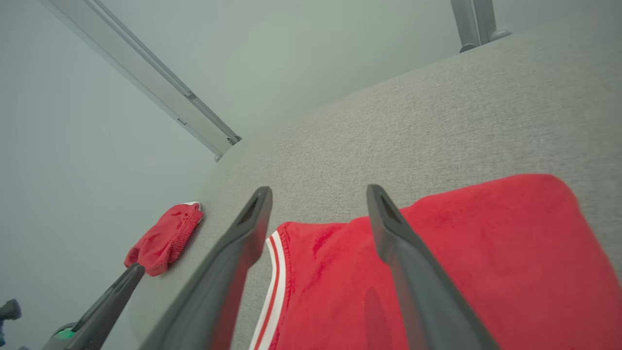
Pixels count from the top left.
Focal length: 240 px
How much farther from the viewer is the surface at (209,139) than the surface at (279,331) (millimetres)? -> 923mm
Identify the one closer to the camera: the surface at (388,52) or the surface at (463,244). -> the surface at (463,244)
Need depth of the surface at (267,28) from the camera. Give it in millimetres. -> 700mm
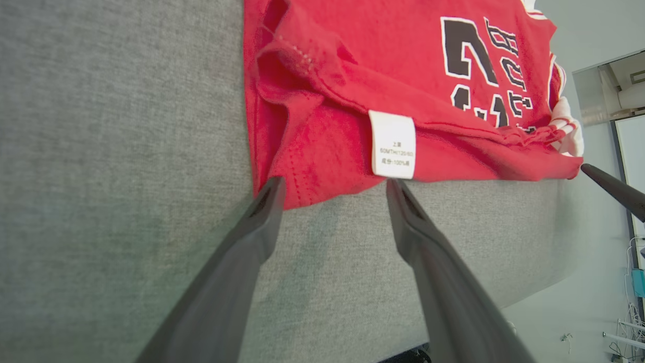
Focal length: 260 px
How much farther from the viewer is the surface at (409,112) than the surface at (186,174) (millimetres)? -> 46mm
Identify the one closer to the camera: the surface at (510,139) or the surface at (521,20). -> the surface at (510,139)
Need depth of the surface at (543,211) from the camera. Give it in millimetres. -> 277mm
